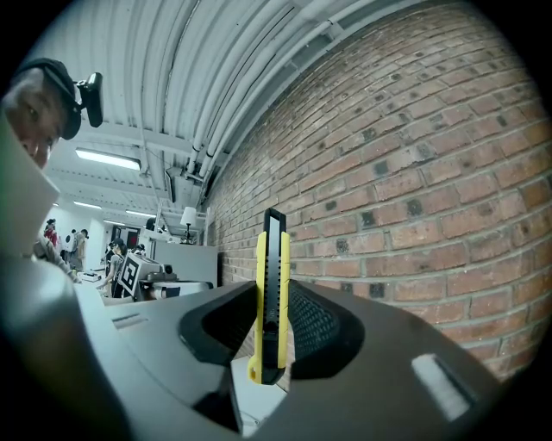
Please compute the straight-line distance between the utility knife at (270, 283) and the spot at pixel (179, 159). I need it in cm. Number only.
253.7
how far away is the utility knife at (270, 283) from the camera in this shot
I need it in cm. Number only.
10.6
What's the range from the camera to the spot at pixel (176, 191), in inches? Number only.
82.8
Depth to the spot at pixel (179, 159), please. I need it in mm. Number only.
1757
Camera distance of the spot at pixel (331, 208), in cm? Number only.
37.9
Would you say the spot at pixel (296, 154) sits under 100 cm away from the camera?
yep
